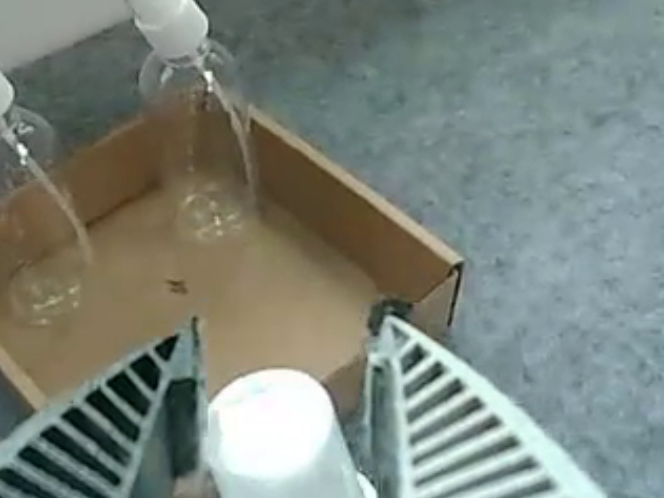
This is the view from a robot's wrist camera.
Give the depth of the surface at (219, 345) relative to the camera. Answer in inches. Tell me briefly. The depth of the surface at (219, 345) is 15.1 inches.
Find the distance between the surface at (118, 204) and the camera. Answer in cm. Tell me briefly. The distance between the lens and the surface at (118, 204) is 43.0 centimetres.
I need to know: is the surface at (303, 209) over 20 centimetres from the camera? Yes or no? yes
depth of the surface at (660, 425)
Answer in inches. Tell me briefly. Relative to the camera, the surface at (660, 425) sits at a depth of 14.4 inches.
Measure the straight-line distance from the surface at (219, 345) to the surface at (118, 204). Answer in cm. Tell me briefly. The surface at (219, 345) and the surface at (118, 204) are 9.1 centimetres apart.
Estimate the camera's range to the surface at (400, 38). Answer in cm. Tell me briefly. The surface at (400, 38) appears at a camera distance of 51.4 centimetres.
